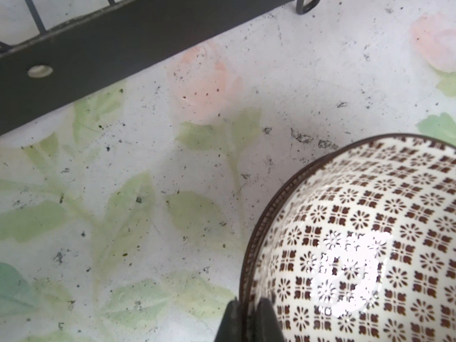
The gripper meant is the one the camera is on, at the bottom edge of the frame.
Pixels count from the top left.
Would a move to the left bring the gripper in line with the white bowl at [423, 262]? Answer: No.
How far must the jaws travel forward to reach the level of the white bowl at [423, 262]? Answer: 38 millimetres.
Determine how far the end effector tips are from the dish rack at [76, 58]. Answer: 114 millimetres.
